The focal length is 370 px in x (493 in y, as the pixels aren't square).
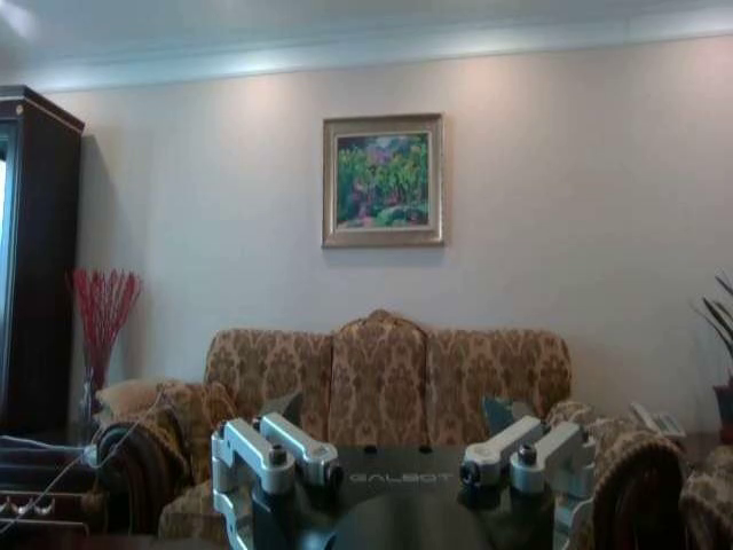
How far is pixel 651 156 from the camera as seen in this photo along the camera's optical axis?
2.249 metres

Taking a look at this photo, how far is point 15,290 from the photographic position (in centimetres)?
219.2

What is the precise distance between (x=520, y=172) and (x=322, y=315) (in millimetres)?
1424

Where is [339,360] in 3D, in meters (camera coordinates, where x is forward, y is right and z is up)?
(2.079, -0.169, -0.333)

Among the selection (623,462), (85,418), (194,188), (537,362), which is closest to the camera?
(623,462)

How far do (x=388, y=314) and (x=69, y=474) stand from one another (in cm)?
165.3

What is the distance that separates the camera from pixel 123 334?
8.282 feet

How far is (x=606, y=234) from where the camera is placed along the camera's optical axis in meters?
2.244

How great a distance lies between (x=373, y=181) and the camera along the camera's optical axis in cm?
242.6

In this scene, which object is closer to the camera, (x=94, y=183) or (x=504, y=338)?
(x=504, y=338)

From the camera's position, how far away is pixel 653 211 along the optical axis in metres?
2.223

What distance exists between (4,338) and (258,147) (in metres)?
1.702

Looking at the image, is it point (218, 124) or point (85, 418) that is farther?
point (218, 124)

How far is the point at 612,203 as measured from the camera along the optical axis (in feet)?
7.395

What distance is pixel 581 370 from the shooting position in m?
2.184

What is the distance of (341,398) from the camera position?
2014 mm

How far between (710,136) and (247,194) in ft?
9.477

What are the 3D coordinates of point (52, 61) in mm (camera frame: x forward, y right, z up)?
(2776, -2381, 1229)

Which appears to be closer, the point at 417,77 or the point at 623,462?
the point at 623,462

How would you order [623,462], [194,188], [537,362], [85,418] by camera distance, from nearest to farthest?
[623,462] → [537,362] → [85,418] → [194,188]

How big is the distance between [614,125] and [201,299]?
2.777 m

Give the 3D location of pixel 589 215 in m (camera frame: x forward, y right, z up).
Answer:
(2.264, 1.340, 0.295)

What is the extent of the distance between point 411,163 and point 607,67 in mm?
1308
